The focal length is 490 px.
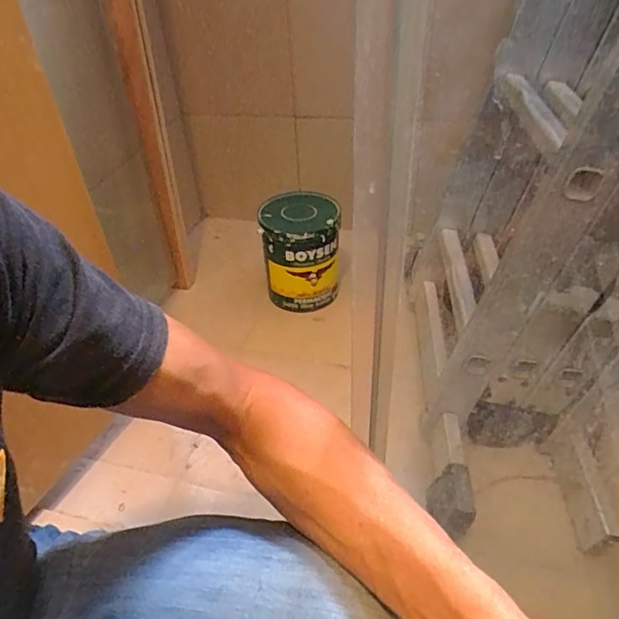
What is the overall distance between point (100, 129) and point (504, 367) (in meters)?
0.89

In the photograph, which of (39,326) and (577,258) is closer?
(39,326)

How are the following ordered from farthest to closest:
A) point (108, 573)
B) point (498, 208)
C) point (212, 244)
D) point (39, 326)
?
1. point (212, 244)
2. point (498, 208)
3. point (108, 573)
4. point (39, 326)

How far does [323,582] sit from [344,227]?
1.06 m

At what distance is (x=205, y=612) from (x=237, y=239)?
42.74 inches

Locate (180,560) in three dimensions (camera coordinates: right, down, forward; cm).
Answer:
(-8.2, 16.0, 30.9)

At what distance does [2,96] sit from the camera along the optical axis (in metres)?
0.53

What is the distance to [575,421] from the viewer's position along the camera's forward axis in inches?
28.96

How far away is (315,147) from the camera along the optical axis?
1176 mm

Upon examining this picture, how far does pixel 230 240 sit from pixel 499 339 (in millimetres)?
830

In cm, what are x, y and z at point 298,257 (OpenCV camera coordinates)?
(-2.2, -10.3, 97.5)

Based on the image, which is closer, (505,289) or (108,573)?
(108,573)

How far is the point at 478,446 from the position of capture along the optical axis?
80.0 cm

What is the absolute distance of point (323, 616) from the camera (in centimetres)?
25.6

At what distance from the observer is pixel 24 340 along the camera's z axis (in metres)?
0.23

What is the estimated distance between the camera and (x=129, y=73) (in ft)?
3.09

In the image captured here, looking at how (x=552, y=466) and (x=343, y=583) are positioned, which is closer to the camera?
(x=343, y=583)

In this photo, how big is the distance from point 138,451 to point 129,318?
0.62 meters

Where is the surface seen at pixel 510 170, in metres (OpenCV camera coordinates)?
(0.310, -0.214, 0.772)

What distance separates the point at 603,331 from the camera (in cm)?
62.6

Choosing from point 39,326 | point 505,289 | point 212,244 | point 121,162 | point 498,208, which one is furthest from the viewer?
point 212,244

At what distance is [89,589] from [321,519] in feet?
0.57

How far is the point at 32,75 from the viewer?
54.0 centimetres
